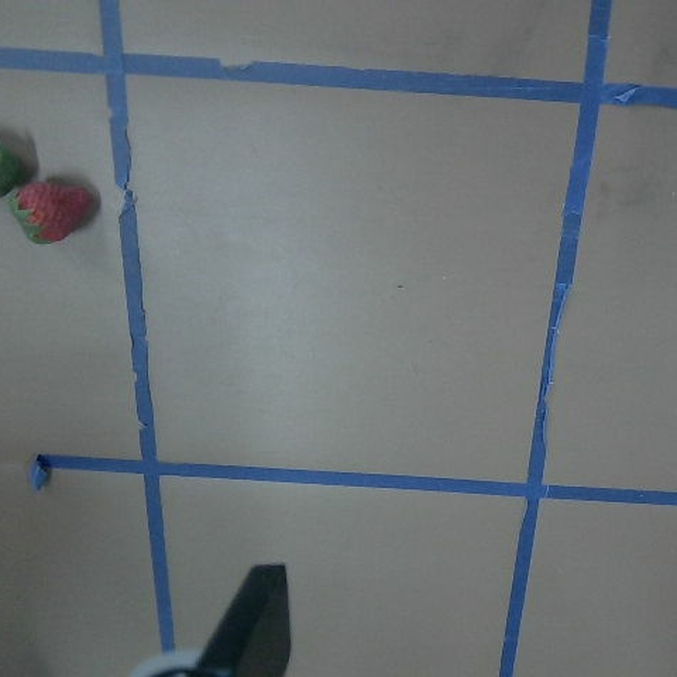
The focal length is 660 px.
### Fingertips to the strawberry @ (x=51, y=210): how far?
About 301 millimeters from the strawberry @ (x=51, y=210).

